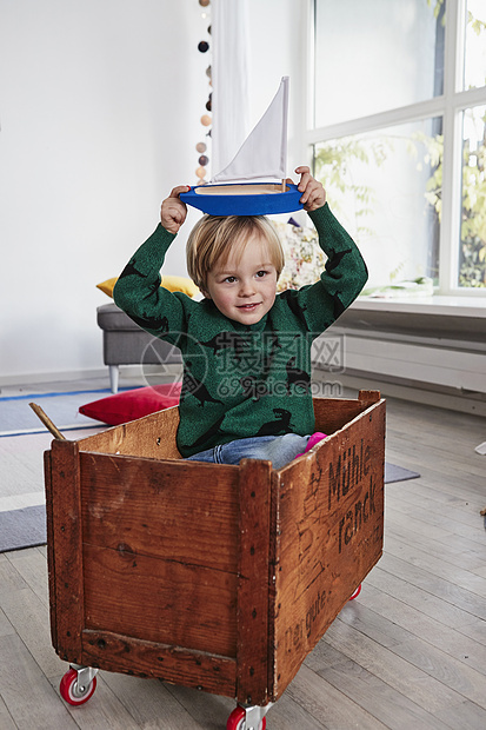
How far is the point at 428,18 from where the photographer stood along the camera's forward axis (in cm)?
376

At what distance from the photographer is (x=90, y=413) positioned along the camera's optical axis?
2.90 meters

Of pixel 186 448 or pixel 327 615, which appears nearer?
pixel 327 615

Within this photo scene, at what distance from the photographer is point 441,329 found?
3.24m

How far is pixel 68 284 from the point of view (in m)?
4.32

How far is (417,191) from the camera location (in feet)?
12.9

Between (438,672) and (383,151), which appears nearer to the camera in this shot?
(438,672)

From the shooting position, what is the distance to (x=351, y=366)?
3.81 meters

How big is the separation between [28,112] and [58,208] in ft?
1.83

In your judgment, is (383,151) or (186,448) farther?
(383,151)

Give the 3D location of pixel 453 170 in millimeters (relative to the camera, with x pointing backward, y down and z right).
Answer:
(-3635, -991, 1072)

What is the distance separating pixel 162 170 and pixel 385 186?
4.57 ft

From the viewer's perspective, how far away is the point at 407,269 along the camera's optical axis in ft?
13.4

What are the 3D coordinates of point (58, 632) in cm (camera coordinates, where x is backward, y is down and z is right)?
(-103, 39, -27)

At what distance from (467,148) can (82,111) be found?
2.22m

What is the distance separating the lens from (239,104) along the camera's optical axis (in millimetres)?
4324

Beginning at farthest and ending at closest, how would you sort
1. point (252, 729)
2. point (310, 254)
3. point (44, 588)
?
point (310, 254) → point (44, 588) → point (252, 729)

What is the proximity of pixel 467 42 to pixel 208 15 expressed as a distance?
1757mm

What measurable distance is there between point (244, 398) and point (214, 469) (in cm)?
39

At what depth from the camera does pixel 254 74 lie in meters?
4.65

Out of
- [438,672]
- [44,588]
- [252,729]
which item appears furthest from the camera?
[44,588]

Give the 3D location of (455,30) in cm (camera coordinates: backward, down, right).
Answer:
(-353, -165, 105)

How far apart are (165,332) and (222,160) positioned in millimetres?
3271
